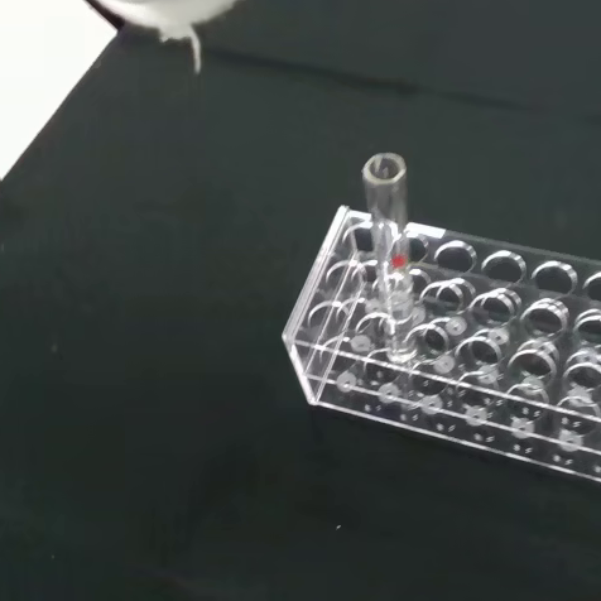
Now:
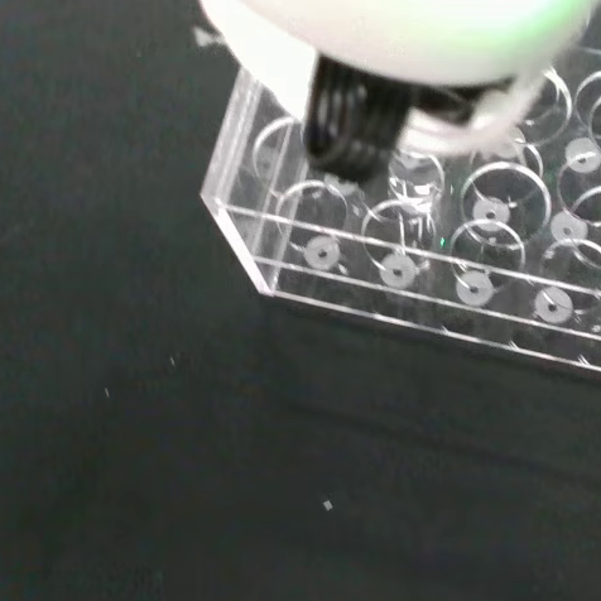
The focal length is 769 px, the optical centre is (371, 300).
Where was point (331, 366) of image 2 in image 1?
[347, 446]
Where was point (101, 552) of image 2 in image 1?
[216, 545]
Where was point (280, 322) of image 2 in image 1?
[320, 420]
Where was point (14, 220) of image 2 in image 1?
[176, 360]
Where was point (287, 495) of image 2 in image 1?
[318, 519]
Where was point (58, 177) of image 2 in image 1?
[201, 335]
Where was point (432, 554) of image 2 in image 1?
[397, 555]
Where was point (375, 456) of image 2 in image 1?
[369, 499]
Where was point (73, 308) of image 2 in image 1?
[206, 410]
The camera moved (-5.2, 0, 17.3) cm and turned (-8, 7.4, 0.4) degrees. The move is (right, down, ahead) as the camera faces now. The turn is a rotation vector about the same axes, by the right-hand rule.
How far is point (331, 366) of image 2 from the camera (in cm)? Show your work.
Same point in image 1: (347, 446)
Lens distortion: small
With the camera's turn undone = (347, 446) rotated by (8, -7.4, -0.4) degrees = (248, 338)
Shift in x = 248 - 331 = -83 px
Pixels from centre = 248 - 371 = -123 px
Depth = (focal length * move right - pixels from centre * move ahead) / shift = (769 * (-5.2) - (-123) * 17.3) / (-83) = (-3998.8 - (-2127.9)) / (-83) = -1870.9 / (-83) = 22.5 cm
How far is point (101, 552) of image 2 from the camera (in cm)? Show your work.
Same point in image 1: (216, 545)
Lens distortion: small
With the camera's turn undone = (216, 545) rotated by (8, -7.4, -0.4) degrees = (118, 439)
Shift in y = 439 - 552 = -113 px
Pixels from centre = 439 - 300 = 139 px
Depth = (focal length * move down - pixels from centre * move ahead) / shift = (769 * 0 - 139 * 17.3) / (-113) = (0 - 2404.7) / (-113) = -2404.7 / (-113) = 21.3 cm
